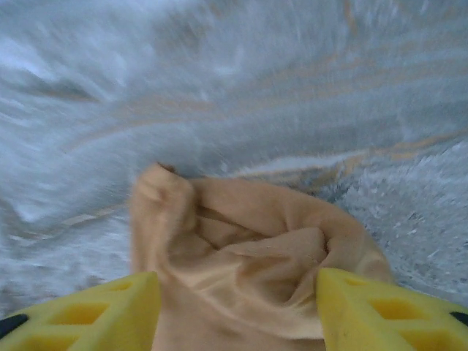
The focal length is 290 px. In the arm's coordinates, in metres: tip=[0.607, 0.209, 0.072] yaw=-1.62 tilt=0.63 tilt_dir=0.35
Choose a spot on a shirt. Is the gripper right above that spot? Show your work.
Shirt: at (241, 248)
Spot straight below the gripper: (250, 273)
Offset right in the picture ~ -0.004 m
Offset up in the picture ~ 0.009 m
Picture right, in the arm's axes = (cos(yaw), sin(yaw)) = (cos(-1.62), sin(-1.62)) = (-0.049, -0.999)
Picture up, in the arm's axes = (-sin(yaw), cos(yaw)) = (0.999, -0.049)
Move = offset right * picture right + offset up * picture up = -0.004 * (-0.049, -0.999) + 0.009 * (0.999, -0.049) = (0.009, 0.004) m
Goal = tip + move = (0.607, 0.209) + (0.009, 0.004) = (0.616, 0.213) m
Length of the move = sqrt(0.009**2 + 0.004**2) = 0.010 m
Lined up (within 0.02 m)? 0.010 < 0.02, so yes
